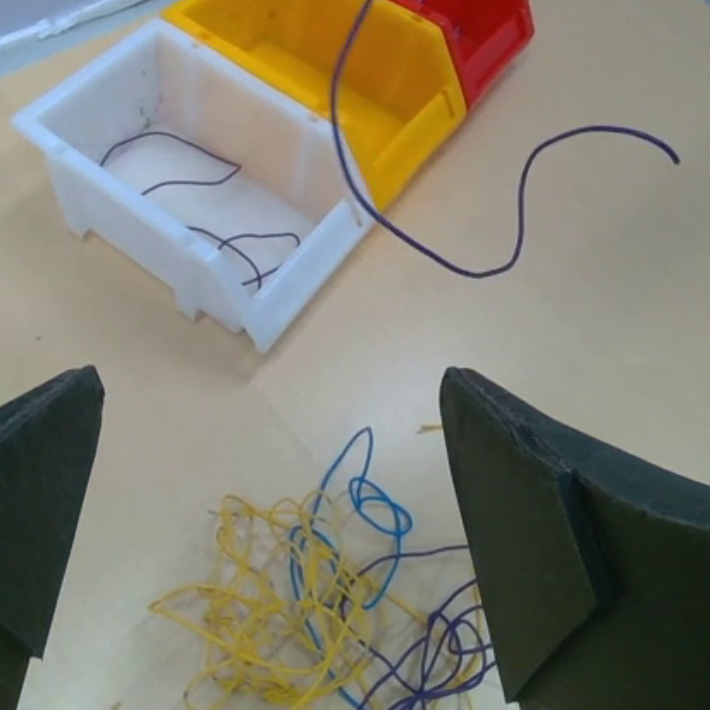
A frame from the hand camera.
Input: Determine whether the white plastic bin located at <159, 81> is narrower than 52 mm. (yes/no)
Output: no
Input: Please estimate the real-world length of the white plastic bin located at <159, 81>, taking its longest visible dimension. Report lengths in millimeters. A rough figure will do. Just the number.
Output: 190
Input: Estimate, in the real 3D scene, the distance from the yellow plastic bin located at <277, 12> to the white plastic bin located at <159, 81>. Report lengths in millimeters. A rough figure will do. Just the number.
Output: 123
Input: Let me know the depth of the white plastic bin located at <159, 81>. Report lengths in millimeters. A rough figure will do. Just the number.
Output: 445
